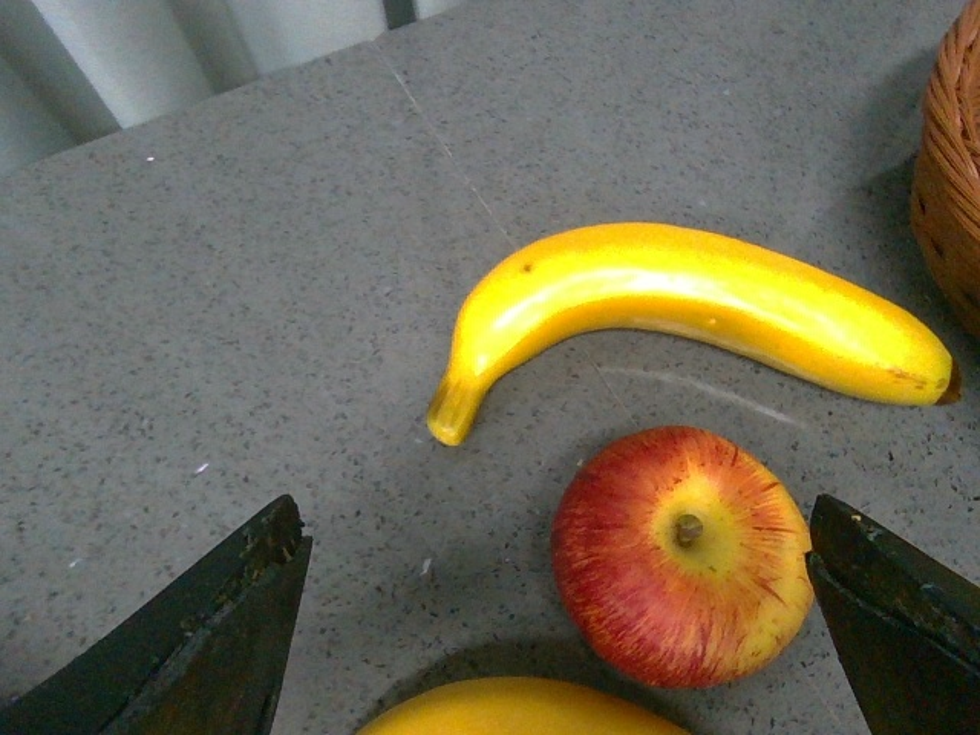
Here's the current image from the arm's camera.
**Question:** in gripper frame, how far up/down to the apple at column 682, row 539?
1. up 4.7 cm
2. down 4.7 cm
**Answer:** 2

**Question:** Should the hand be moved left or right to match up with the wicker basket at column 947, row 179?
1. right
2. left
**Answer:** 1

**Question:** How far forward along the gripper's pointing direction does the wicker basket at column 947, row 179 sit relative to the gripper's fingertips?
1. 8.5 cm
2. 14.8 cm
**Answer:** 2

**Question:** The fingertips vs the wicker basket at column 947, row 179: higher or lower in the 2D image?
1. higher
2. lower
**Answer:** 2

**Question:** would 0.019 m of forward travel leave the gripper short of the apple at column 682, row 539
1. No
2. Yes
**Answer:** 2

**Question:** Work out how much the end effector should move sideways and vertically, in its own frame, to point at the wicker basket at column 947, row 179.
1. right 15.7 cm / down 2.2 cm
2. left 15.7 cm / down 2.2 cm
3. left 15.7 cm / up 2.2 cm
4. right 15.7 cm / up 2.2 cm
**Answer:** 4

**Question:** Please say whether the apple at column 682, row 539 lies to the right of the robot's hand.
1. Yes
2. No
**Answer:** 1

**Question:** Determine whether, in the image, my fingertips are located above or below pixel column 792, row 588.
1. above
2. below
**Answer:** 1

